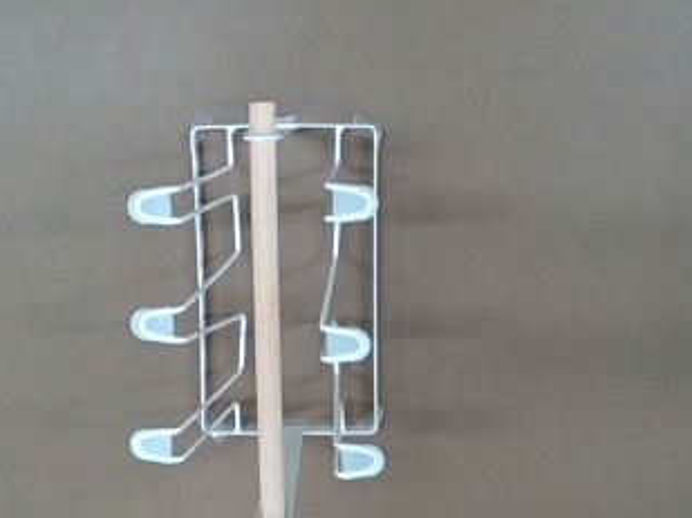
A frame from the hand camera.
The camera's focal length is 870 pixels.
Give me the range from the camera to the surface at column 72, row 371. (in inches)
25.7
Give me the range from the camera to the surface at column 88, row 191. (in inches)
24.9
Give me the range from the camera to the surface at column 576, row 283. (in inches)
25.2
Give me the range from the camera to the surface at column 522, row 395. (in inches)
25.8
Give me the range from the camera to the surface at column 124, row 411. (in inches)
25.9
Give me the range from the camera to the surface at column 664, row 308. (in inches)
25.3
